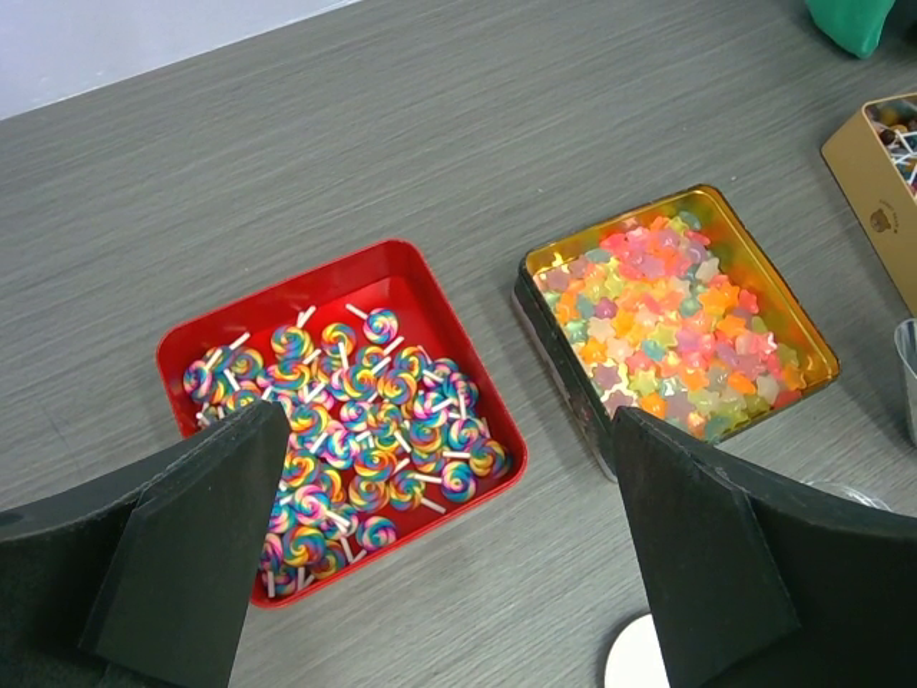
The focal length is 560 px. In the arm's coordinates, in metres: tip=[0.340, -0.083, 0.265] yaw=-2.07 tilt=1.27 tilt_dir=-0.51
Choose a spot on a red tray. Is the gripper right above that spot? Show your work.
Red tray: at (390, 275)
Spot straight below the gripper: (437, 513)
Error right in the image ≈ -0.037 m
Error up in the image ≈ 0.173 m
Image right, in the arm's axes = (cos(yaw), sin(yaw)) = (cos(-2.07), sin(-2.07)) = (-0.479, -0.878)
Image up, in the arm's axes = (-sin(yaw), cos(yaw)) = (0.878, -0.479)
Move = error right × image right + error up × image up = -0.037 × (-0.479, -0.878) + 0.173 × (0.878, -0.479) = (0.170, -0.050) m
Target = tip + move = (0.340, -0.083) + (0.170, -0.050) = (0.510, -0.133) m
Distance to move = √(0.170² + (-0.050)²) = 0.177 m
Lined up (within 0.02 m)? 0.177 ≥ 0.02, so no
